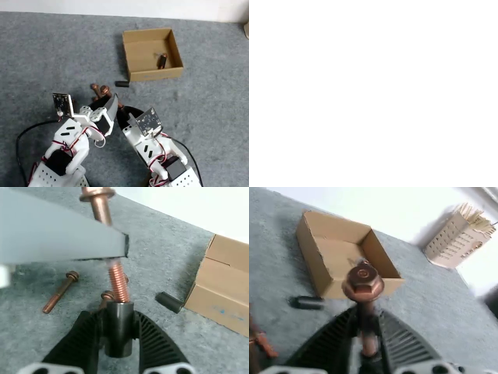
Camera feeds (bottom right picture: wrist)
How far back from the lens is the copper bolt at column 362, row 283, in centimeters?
9.6cm
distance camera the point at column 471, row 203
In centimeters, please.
56.3cm
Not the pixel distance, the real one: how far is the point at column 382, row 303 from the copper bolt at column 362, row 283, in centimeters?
27.1cm
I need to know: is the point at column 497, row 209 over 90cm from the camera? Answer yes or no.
No
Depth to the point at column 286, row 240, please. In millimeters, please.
329mm
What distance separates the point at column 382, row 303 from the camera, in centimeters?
36.3cm
